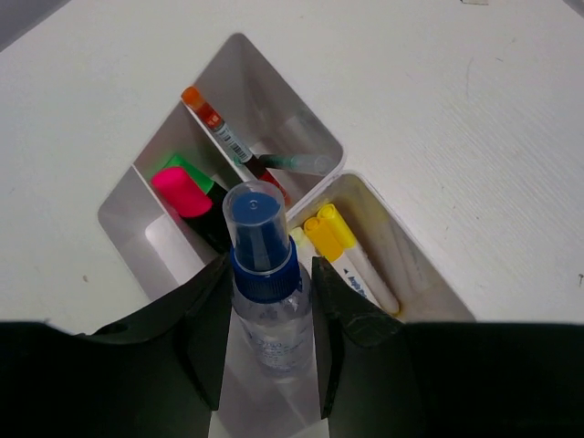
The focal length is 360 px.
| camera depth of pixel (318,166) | 7.6 in |
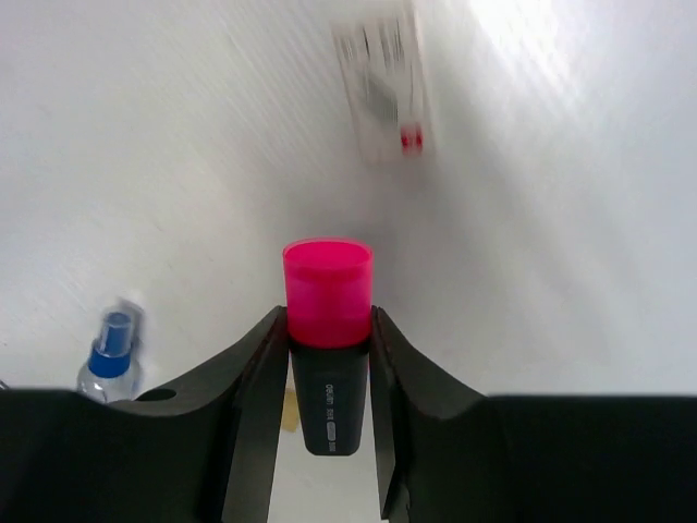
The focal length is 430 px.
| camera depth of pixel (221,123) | 7.7 in |
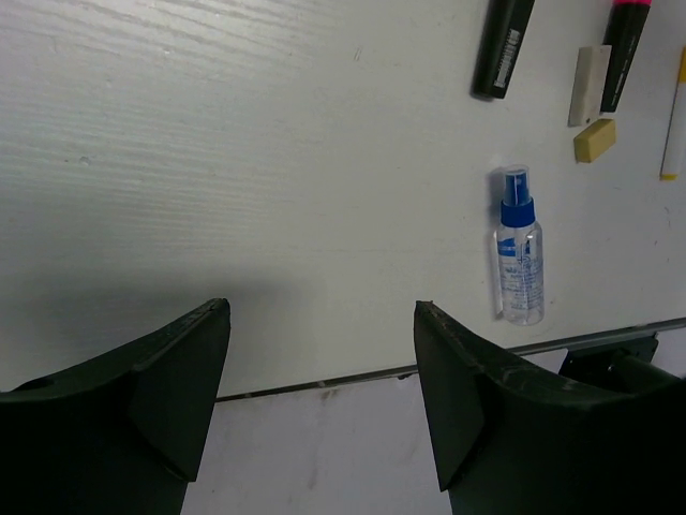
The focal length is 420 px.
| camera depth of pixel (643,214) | 16.8 in |
